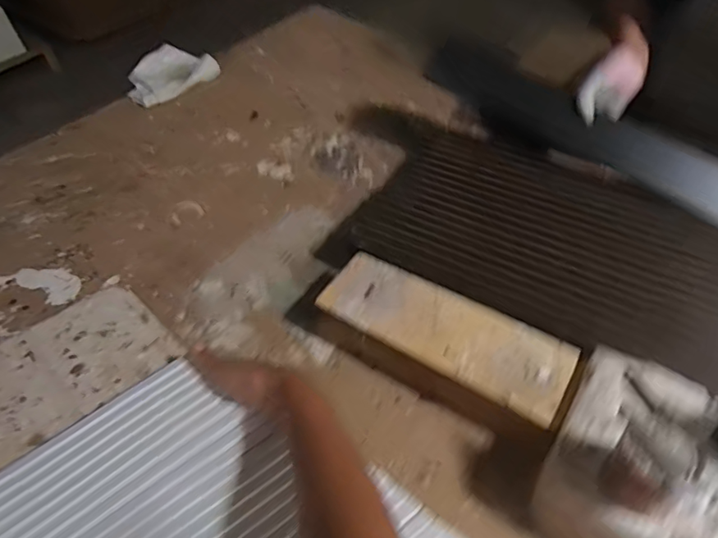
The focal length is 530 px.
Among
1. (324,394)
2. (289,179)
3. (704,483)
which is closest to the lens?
(704,483)

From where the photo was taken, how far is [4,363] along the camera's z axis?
0.559 meters

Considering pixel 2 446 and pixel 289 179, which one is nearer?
pixel 2 446

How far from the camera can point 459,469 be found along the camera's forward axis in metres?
0.606

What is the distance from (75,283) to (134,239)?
0.101 meters

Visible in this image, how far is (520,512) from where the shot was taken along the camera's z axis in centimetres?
56.1

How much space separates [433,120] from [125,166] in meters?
0.551

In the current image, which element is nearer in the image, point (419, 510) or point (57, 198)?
point (419, 510)

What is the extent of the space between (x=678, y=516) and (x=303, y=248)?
22.58 inches

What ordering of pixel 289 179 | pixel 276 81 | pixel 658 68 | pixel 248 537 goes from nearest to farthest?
pixel 248 537
pixel 658 68
pixel 289 179
pixel 276 81

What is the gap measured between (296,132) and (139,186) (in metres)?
0.295

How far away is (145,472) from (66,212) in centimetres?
48.2

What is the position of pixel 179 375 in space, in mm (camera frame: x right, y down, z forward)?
(-180, 107, 540)

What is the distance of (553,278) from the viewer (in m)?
0.709

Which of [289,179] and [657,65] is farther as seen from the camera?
[289,179]

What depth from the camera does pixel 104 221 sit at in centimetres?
80.2

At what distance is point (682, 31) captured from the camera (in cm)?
71.1

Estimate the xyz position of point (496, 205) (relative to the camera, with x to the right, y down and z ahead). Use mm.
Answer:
(199, -92, 761)

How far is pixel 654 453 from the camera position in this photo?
0.440 meters

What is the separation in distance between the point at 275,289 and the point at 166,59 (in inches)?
21.01

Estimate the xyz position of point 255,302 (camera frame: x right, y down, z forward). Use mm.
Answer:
(-146, 47, 758)

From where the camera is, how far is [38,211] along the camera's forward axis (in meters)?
0.788

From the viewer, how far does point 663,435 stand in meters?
0.454
